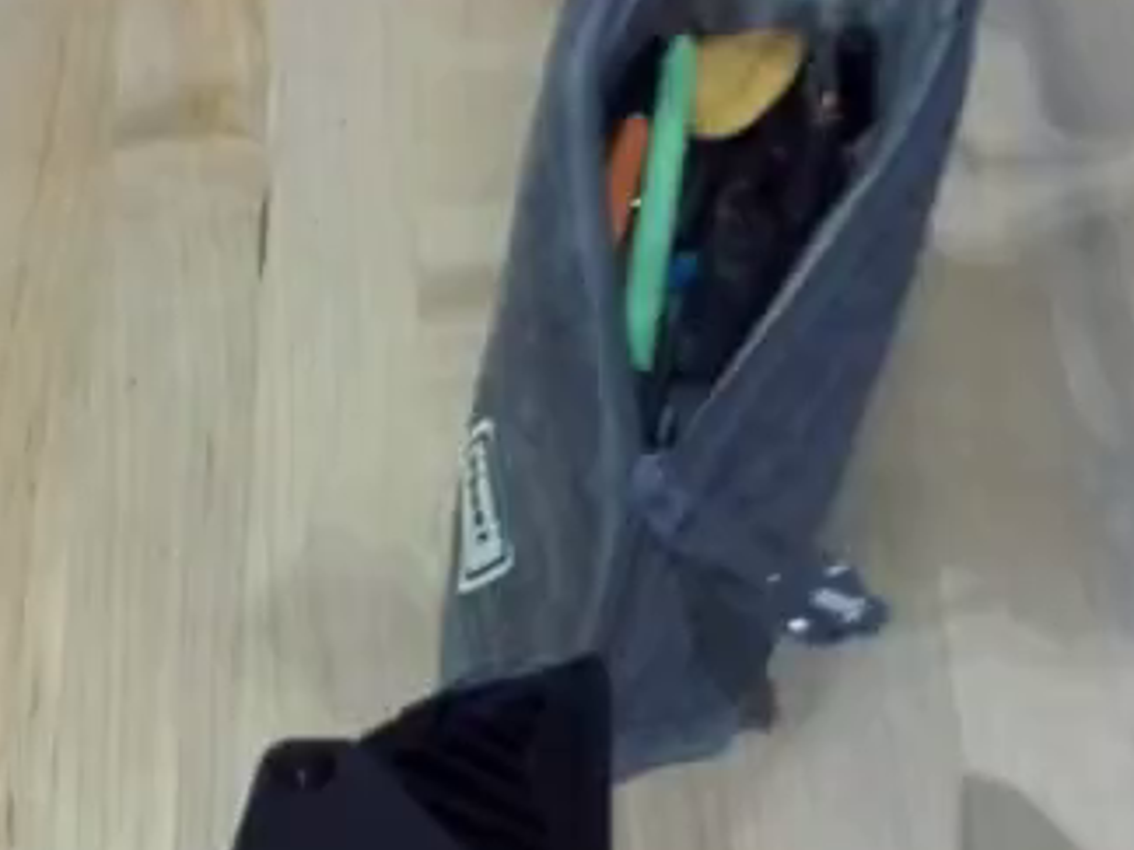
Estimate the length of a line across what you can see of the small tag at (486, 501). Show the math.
Physical size ≈ 3.7 cm
Endpoints: (486, 421), (486, 582)
Size in pixels = 582 − 421 = 161 px
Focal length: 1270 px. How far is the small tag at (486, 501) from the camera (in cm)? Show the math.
Depth = focal length × physical size ÷ size in pixels = 1270 × 3.7 ÷ 161 = 29.2 cm
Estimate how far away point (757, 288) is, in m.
0.33
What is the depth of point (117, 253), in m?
0.37
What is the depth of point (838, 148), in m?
0.34
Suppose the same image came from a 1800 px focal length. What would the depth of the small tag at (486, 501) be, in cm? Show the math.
Depth = focal length × physical size ÷ size in pixels = 1800 × 3.7 ÷ 161 = 41.4 cm
